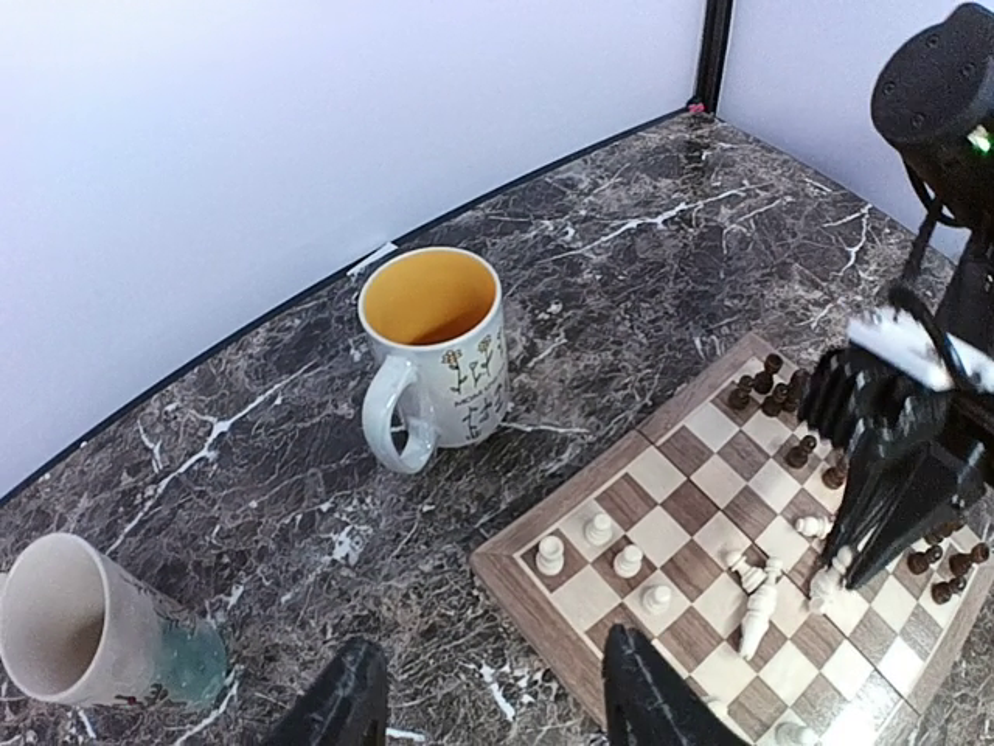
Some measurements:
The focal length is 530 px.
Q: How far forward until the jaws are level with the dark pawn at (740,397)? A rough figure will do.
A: ~252 millimeters
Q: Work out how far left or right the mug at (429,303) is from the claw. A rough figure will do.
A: left: 42 millimeters
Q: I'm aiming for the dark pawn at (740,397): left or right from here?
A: right
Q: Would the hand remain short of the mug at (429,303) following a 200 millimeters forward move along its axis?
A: yes
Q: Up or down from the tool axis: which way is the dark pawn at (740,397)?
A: down
